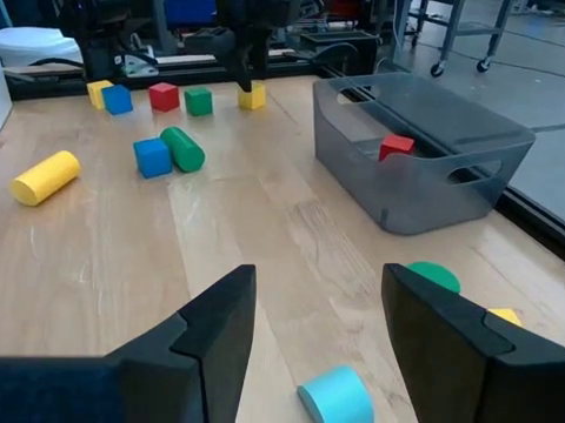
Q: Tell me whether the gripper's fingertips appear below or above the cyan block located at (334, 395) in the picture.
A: above
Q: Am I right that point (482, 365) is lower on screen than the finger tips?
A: yes
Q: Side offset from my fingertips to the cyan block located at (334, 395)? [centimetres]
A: right: 1.7 cm
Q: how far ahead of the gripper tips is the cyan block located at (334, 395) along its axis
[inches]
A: 2.4 in
